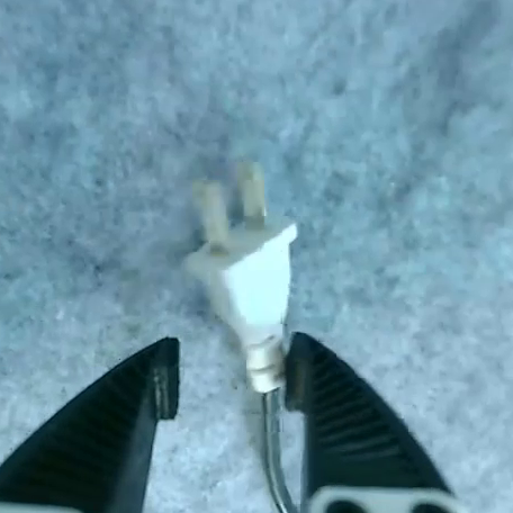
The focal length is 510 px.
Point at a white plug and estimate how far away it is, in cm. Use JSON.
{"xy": [241, 266], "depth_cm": 10.9}
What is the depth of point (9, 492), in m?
0.078
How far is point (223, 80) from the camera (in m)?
0.102
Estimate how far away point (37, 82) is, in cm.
10.3
